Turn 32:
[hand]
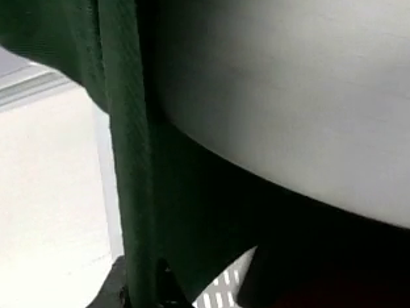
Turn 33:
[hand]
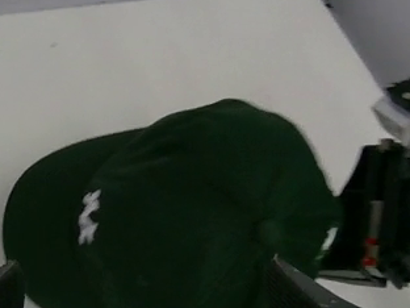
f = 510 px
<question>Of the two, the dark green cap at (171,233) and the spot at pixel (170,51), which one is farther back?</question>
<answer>The spot at pixel (170,51)</answer>
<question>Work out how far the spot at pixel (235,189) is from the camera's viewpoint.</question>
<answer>27.9 cm</answer>
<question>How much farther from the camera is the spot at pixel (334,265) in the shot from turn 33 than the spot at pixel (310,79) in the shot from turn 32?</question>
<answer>28.0 cm</answer>
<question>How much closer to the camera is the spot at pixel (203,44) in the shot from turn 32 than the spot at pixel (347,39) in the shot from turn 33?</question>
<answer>69.6 cm</answer>
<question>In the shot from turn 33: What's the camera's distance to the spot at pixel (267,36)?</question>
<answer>74.7 cm</answer>
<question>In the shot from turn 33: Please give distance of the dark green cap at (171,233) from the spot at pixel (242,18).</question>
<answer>52.4 cm</answer>
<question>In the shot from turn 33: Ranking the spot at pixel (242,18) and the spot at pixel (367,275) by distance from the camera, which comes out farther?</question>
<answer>The spot at pixel (242,18)</answer>
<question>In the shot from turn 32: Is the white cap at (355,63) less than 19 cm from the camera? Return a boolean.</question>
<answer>True</answer>
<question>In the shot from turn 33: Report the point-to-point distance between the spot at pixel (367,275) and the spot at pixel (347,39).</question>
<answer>51.4 cm</answer>
